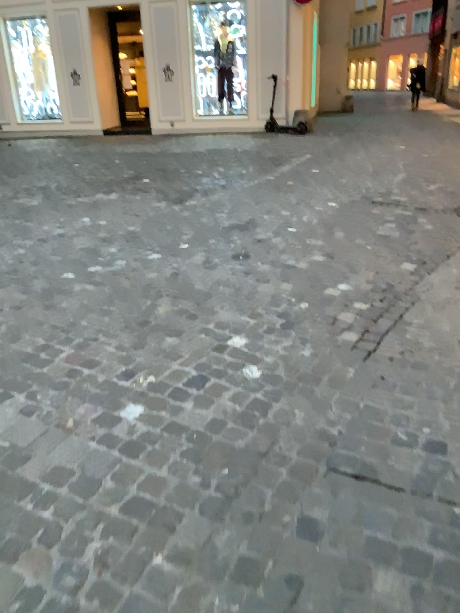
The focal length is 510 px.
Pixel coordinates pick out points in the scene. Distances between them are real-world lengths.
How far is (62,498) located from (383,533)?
101 centimetres

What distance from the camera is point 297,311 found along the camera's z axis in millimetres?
2926

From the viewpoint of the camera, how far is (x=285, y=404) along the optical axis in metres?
2.12

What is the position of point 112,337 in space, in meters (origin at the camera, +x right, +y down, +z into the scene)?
(-0.61, 0.20, 2.67)

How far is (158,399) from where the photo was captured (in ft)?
7.06

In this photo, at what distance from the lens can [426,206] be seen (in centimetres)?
498

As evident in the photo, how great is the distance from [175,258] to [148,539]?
2.51 meters

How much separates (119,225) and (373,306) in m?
2.70

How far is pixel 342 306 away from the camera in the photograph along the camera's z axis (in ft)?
9.77

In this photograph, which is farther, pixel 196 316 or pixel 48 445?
pixel 196 316

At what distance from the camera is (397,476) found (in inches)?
67.0

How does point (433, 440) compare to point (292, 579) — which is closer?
point (292, 579)

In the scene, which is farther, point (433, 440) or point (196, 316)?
point (196, 316)

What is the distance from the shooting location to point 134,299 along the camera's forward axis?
10.3 feet

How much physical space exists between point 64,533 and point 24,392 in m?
0.86

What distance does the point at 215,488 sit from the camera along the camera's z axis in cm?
170

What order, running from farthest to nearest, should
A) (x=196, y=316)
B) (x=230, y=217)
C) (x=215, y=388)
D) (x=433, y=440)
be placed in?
(x=230, y=217), (x=196, y=316), (x=215, y=388), (x=433, y=440)

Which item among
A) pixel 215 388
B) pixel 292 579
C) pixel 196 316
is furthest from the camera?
pixel 196 316

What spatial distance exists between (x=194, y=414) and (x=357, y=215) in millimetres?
3246

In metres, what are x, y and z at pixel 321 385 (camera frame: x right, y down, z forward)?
(0.41, 0.38, 2.25)

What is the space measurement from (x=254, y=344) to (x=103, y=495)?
1138 mm

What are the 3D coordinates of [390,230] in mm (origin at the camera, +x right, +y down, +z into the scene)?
(1373, -595, 4328)

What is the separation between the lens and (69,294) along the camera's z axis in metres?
3.27
